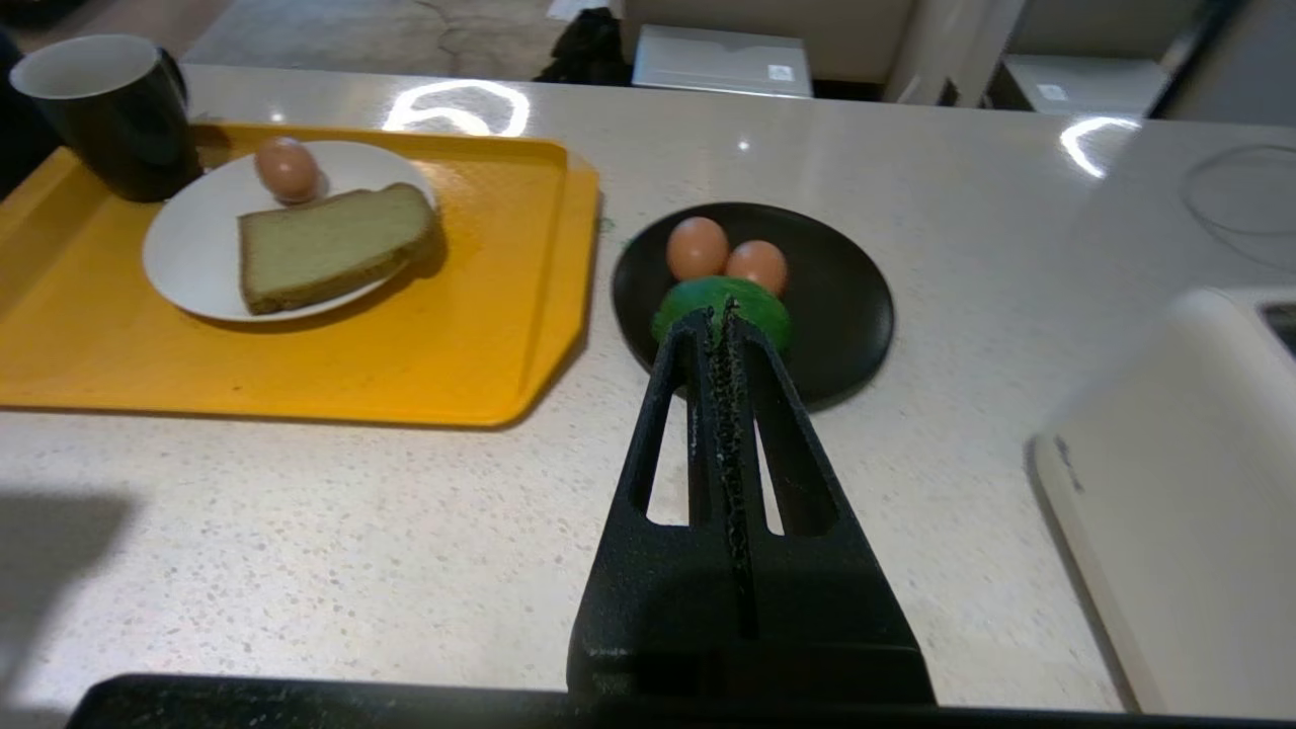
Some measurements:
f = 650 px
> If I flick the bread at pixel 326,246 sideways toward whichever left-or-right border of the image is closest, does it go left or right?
Left
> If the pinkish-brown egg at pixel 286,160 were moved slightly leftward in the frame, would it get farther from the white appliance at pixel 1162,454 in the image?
Yes
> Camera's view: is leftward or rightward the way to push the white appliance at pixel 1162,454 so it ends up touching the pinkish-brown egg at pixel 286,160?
Leftward
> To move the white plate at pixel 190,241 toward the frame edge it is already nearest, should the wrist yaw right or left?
Right
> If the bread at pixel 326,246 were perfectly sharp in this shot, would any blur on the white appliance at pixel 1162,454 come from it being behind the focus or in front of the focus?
In front of the focus
